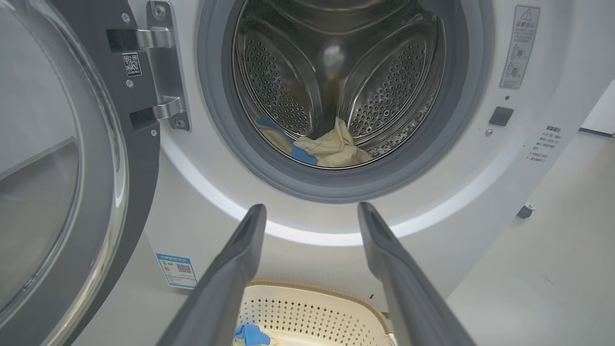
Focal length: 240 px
Camera-to-point <284, 231> range? [inches] Roughly is fine. Just the number.
=> 14
From the viewpoint of this shot, is point <540, 266> under 20 in away?
=> No.
ok so point <181, 134> and point <498, 38>, which one is further away from the camera in this shot
=> point <181, 134>
Figure out the depth difference between point <424, 170> and the closer point <137, 54>
[inches] Roughly is fine. Just the number.
=> 3
